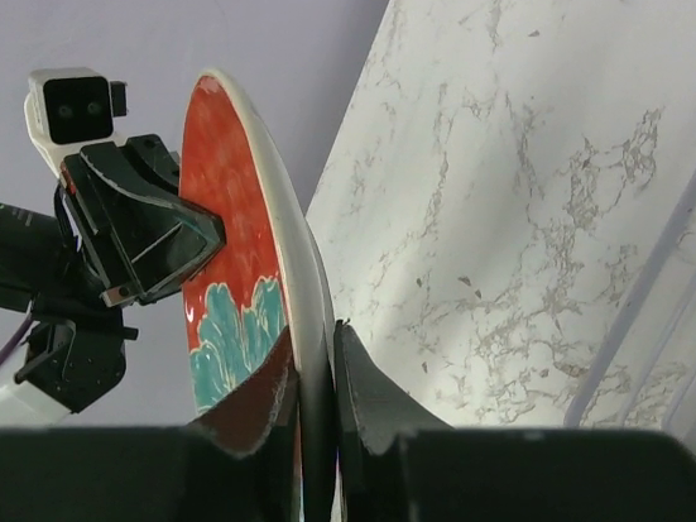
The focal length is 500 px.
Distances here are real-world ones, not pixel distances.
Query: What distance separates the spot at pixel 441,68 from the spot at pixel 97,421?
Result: They're about 74.6 centimetres apart.
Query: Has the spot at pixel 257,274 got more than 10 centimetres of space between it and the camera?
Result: Yes.
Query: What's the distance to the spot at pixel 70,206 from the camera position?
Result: 29.6 centimetres.
